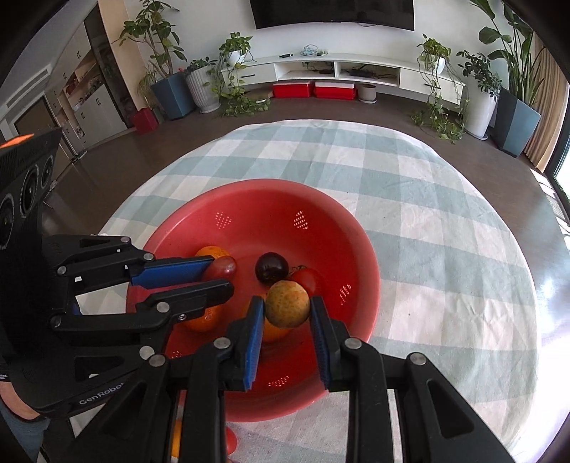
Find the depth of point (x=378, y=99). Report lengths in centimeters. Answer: About 151 cm.
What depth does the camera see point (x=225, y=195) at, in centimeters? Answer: About 20 cm.
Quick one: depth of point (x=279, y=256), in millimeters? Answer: About 192 mm.
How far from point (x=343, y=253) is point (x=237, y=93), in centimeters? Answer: About 203 cm.
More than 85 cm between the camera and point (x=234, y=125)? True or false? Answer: True.
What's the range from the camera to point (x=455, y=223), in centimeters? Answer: About 20 cm.
